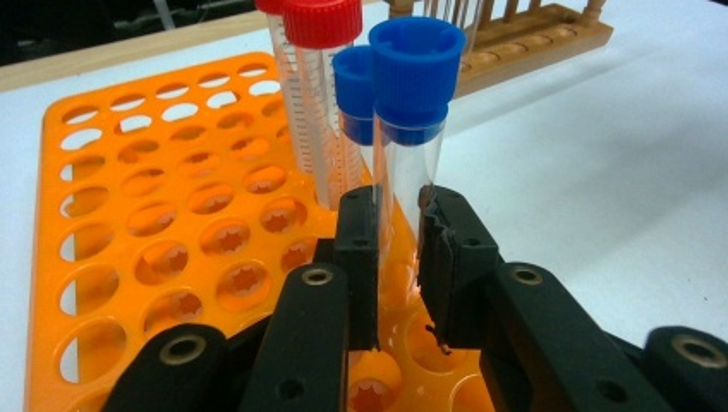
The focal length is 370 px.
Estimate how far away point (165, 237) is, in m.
0.135
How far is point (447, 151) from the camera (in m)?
0.240
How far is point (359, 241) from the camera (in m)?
0.078
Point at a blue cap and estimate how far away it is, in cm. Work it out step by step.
Pixel: (352, 59)
Opposite edges: (351, 47), (356, 141)
Apparent size = √((356 − 351)² + (141 − 47)²) = 94 px
Actual size ≈ 2.0 cm
Depth = focal length × actual size ÷ apparent size = 370 × 2.0 ÷ 94 = 7.9 cm
